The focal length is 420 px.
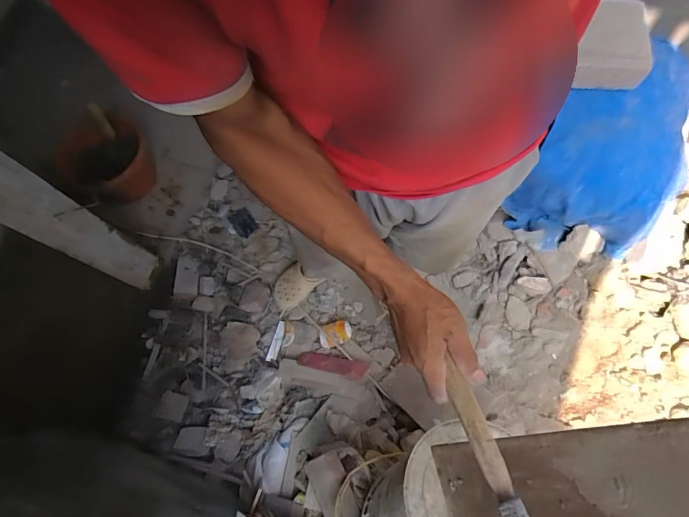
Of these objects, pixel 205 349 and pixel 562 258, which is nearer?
pixel 562 258

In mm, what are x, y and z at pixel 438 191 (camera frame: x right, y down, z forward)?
(113, -80, 508)

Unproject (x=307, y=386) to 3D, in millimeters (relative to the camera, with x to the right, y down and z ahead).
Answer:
(-118, 406, 1334)

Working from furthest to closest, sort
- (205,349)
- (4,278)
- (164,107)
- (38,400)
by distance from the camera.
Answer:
(205,349) → (38,400) → (4,278) → (164,107)

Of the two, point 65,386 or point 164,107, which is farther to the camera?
point 65,386

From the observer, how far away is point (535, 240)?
51.84 inches

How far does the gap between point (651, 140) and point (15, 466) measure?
5.695 ft

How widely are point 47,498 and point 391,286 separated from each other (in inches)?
44.52

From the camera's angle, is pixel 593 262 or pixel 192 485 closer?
pixel 192 485

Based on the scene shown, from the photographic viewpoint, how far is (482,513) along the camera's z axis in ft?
1.927

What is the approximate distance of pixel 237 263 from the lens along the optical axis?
1577 millimetres

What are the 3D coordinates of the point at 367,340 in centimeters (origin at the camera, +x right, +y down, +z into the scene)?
(7.3, 26.8, 137.2)

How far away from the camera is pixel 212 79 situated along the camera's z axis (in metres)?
0.315

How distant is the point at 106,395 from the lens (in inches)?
52.94

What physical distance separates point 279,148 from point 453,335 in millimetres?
255

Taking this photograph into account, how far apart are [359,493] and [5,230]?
102.1 centimetres

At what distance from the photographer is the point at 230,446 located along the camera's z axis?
1.261 metres

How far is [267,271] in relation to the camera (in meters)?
1.513

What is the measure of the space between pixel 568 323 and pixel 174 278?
135.9 cm

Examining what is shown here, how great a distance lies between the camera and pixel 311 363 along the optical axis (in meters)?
1.364

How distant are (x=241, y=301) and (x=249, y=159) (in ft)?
3.855

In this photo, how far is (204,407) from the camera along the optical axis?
141.5 centimetres

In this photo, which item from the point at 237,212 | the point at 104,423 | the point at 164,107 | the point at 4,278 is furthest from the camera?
the point at 237,212
